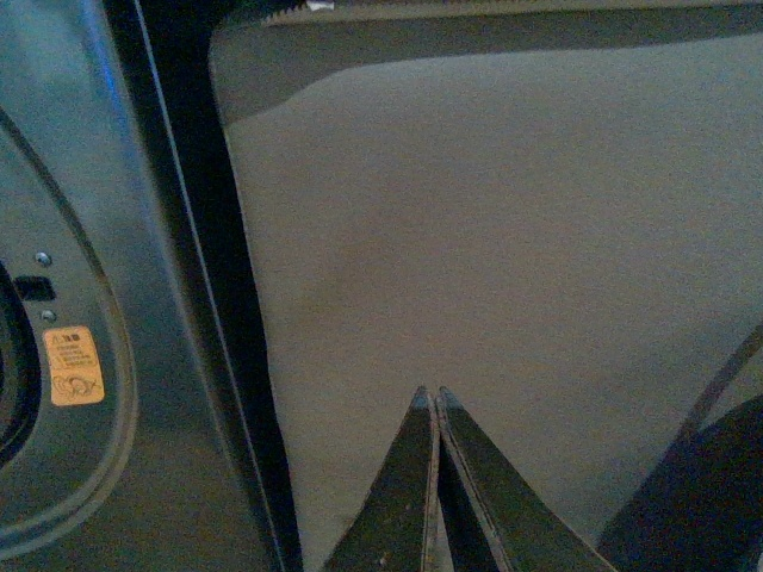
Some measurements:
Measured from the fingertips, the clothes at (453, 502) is 25 mm away.
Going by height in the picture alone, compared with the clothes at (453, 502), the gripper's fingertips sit higher.
